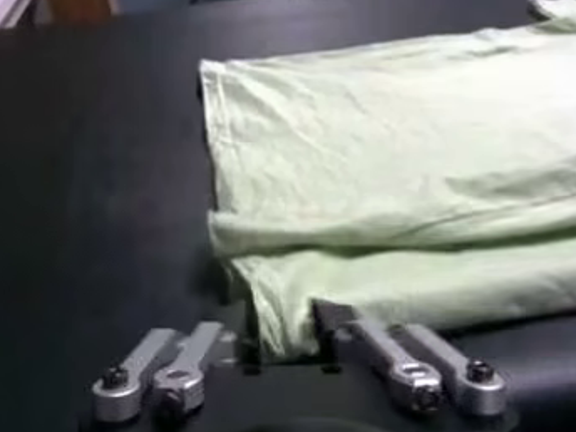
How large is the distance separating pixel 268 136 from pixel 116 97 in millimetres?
163

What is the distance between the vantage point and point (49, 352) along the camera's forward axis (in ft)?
0.815

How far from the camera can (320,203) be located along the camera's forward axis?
31.8 cm

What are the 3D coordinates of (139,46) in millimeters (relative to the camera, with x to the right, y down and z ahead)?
(-155, -177, 557)

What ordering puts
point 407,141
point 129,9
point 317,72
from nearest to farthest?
point 407,141, point 317,72, point 129,9

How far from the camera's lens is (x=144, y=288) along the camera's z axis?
278 mm

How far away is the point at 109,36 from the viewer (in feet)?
1.917

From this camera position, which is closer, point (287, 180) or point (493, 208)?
point (493, 208)

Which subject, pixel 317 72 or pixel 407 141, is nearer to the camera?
pixel 407 141

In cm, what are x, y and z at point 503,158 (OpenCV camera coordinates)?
(13.3, -3.6, 34.6)

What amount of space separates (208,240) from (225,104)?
0.499ft

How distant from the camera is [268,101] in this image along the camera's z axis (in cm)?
41.7

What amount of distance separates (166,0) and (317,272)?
356.6 centimetres

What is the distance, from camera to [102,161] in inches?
14.88

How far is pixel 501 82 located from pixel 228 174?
23.6cm

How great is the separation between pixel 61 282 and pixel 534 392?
22.4cm

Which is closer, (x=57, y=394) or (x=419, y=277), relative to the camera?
(x=57, y=394)

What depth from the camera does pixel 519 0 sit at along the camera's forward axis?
2.001 feet

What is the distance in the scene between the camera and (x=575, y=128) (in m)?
0.374

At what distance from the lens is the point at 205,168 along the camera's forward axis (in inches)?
14.47

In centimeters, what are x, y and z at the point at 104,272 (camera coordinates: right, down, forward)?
(-9.7, 2.9, 28.8)

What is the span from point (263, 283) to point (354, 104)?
0.196 metres

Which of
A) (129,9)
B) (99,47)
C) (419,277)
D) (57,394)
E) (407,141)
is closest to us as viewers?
(57,394)
